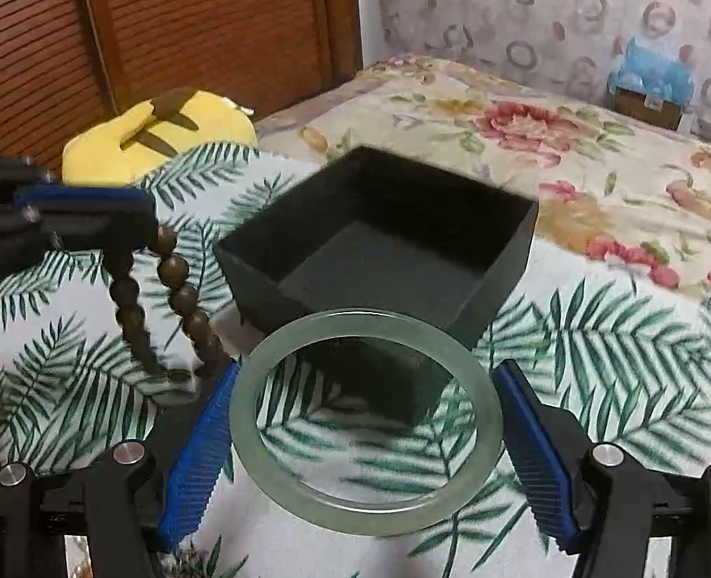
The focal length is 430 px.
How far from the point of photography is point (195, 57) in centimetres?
87.0

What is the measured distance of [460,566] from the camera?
0.486 feet

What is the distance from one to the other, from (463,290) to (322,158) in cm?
71.0

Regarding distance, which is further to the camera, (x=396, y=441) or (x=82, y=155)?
(x=82, y=155)

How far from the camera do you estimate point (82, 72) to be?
2.265 feet

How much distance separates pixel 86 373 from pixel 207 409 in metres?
0.20

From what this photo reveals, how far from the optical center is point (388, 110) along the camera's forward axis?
1.06m

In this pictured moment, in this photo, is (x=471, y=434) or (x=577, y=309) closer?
(x=471, y=434)

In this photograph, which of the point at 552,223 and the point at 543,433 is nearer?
the point at 543,433

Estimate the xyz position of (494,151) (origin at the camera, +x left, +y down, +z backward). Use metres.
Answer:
(-0.316, -0.311, -0.918)

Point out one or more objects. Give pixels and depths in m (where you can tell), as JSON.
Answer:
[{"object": "bracelet", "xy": [178, 290]}, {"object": "pale green jade bangle", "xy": [259, 459]}, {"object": "floral bed", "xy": [582, 164], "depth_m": 0.866}, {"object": "black box", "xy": [371, 234], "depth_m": 0.297}]

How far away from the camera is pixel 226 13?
34.49 inches

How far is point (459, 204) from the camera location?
24.8 cm

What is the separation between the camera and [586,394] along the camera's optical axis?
0.19 m

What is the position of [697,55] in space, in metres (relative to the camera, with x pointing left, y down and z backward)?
(-1.436, -0.949, -1.189)

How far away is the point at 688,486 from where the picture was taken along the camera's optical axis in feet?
0.20

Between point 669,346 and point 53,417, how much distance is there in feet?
1.22

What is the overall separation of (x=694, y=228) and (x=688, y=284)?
0.636 ft
